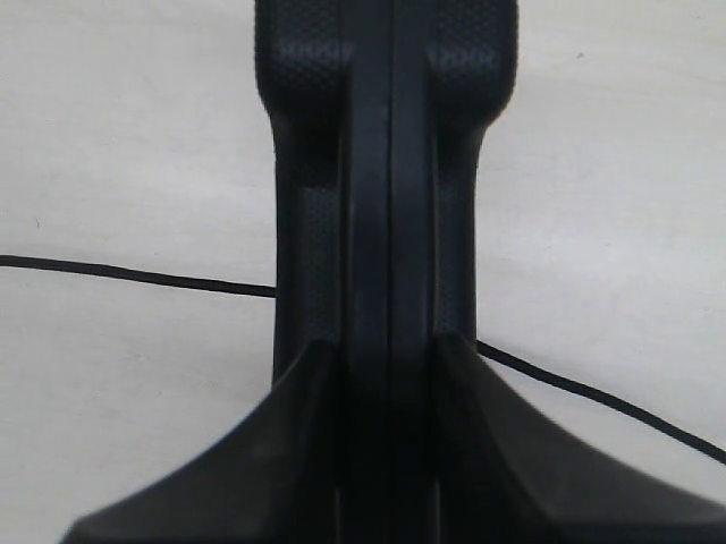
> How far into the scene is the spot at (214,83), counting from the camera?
0.339 meters
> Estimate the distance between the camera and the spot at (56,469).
0.339 meters
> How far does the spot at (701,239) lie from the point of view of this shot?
0.324 meters
